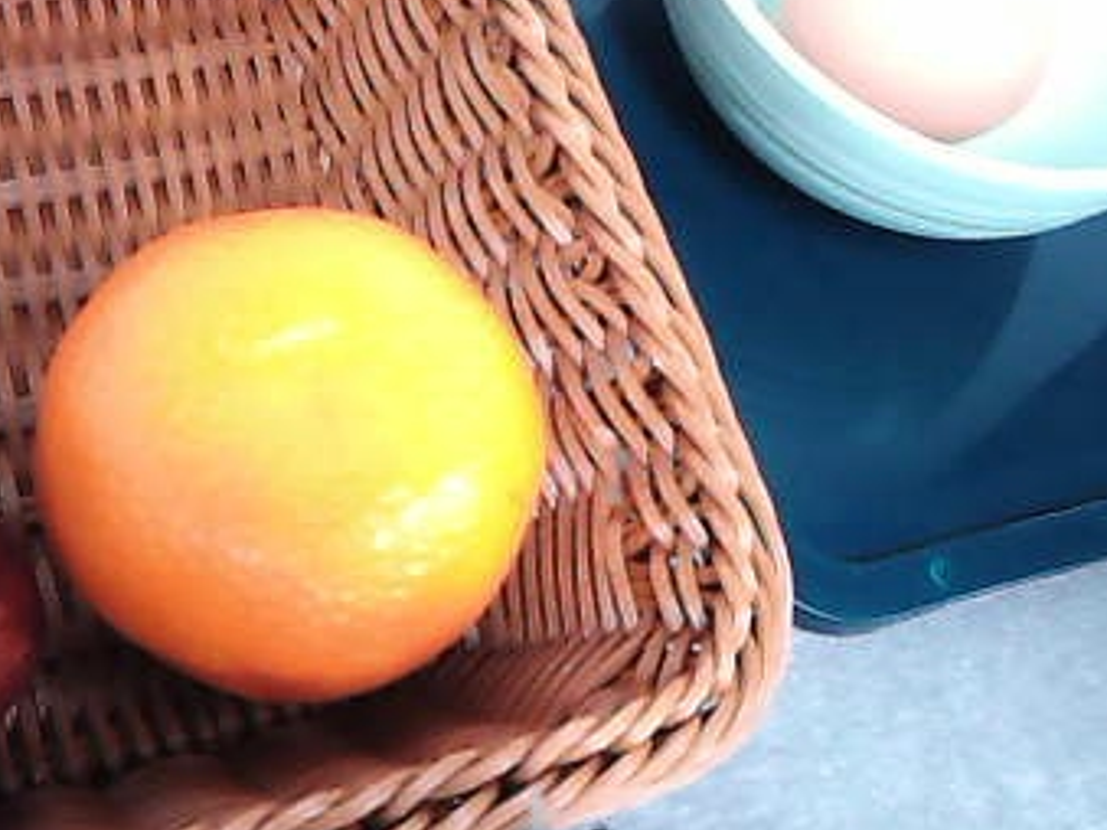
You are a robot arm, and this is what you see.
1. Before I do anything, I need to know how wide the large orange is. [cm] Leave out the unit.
7.3
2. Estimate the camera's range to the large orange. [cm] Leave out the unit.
20.7
